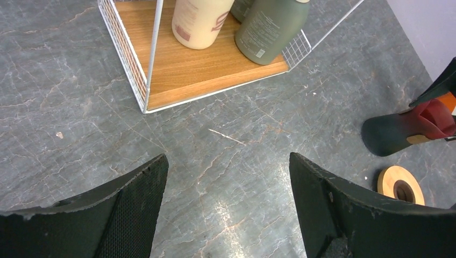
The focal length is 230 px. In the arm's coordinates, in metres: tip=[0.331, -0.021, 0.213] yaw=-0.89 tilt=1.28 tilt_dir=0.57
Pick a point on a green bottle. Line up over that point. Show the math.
Green bottle: pixel (274, 21)
Spot straight below the gripper: (180, 193)
Error right in the picture ≈ 0.104 m
Error up in the picture ≈ 0.244 m
Picture right, in the arm's axes = (cos(yaw), sin(yaw)) = (cos(-0.89), sin(-0.89)) = (0.629, -0.777)
Picture up, in the arm's axes = (-sin(yaw), cos(yaw)) = (0.777, 0.629)
Move = error right × picture right + error up × picture up = 0.104 × (0.629, -0.777) + 0.244 × (0.777, 0.629) = (0.255, 0.073) m
Target = tip + move = (0.331, -0.021) + (0.255, 0.073) = (0.586, 0.052) m
Distance to move = √(0.255² + 0.073²) = 0.265 m
Lined up already (within 0.02 m)? 0.265 ≥ 0.02, so no
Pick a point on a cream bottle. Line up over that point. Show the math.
Cream bottle: pixel (200, 15)
Spot straight below the gripper: (180, 193)
Error right in the picture ≈ -0.007 m (as if seen from straight overhead; perspective puts the point's pixel right of the landing spot)
Error up in the picture ≈ 0.232 m
Picture right, in the arm's axes = (cos(yaw), sin(yaw)) = (cos(-0.89), sin(-0.89)) = (0.629, -0.777)
Picture up, in the arm's axes = (-sin(yaw), cos(yaw)) = (0.777, 0.629)
Move = error right × picture right + error up × picture up = -0.007 × (0.629, -0.777) + 0.232 × (0.777, 0.629) = (0.176, 0.151) m
Target = tip + move = (0.331, -0.021) + (0.176, 0.151) = (0.507, 0.130) m
Distance to move = √(0.176² + 0.151²) = 0.232 m
Lined up already (within 0.02 m)? 0.232 ≥ 0.02, so no
